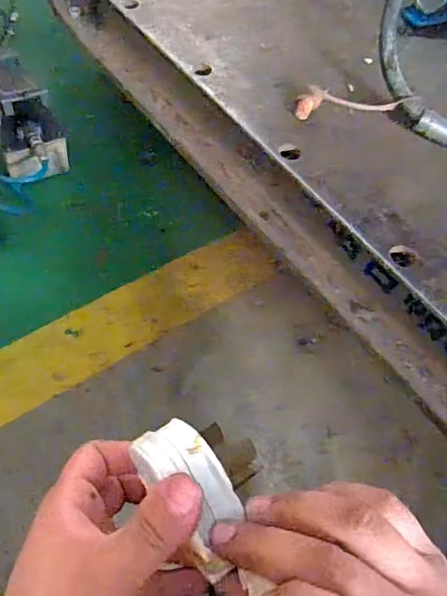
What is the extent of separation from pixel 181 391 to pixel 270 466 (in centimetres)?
21.0

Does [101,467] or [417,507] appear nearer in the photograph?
[101,467]

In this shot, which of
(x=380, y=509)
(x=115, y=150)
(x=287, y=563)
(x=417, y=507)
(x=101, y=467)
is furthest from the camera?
(x=115, y=150)

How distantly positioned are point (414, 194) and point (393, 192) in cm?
1.8

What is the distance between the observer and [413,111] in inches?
20.36

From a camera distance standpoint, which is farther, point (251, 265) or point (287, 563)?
point (251, 265)

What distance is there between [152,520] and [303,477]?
740 mm

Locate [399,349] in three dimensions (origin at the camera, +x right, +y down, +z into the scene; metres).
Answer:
(0.176, 0.051, 0.523)

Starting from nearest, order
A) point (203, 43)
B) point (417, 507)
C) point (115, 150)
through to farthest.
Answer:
point (203, 43) → point (417, 507) → point (115, 150)

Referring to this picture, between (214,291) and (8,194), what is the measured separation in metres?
0.482

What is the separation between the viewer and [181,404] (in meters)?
0.935

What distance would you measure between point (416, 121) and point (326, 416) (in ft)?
1.863

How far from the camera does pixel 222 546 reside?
22.4cm

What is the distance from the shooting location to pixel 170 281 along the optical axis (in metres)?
1.004

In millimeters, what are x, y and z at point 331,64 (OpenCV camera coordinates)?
(127, -281, 587)

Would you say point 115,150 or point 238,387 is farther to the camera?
point 115,150

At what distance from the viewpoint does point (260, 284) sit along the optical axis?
1.007 m

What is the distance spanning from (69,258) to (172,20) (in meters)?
0.641

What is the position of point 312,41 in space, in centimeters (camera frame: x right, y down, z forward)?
(10.9, -32.3, 61.2)

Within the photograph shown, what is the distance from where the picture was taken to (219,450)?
92.7 cm

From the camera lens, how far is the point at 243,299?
3.276 ft

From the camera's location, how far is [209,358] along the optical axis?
0.967 m

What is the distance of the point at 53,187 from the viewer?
1053 mm
